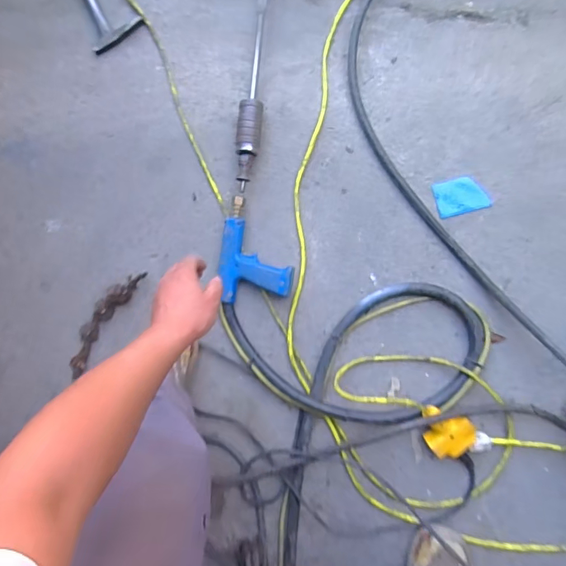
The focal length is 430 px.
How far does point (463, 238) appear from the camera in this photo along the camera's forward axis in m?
0.821

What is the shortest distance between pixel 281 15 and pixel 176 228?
18.70 inches

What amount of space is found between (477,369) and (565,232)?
0.291 meters

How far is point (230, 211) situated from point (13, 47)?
0.630 metres

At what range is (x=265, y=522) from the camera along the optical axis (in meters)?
0.870

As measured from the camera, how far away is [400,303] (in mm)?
826

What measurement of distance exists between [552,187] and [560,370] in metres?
0.327

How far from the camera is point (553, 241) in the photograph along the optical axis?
0.813 m

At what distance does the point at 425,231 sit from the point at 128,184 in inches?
23.28

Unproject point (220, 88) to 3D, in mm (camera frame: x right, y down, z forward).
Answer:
(-128, -393, 854)

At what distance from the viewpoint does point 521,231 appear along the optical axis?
81.7 cm

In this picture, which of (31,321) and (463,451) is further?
(31,321)

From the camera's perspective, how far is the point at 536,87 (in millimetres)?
828

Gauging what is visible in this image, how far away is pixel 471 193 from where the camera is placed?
0.810 meters

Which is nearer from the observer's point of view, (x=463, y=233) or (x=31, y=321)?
(x=463, y=233)

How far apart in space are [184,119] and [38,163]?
1.101 ft

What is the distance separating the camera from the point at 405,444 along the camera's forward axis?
84.5cm

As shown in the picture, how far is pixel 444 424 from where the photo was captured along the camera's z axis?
31.29 inches

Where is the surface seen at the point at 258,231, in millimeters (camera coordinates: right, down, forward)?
(-52, -103, 861)

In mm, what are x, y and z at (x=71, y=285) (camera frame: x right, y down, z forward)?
(-454, 5, 896)
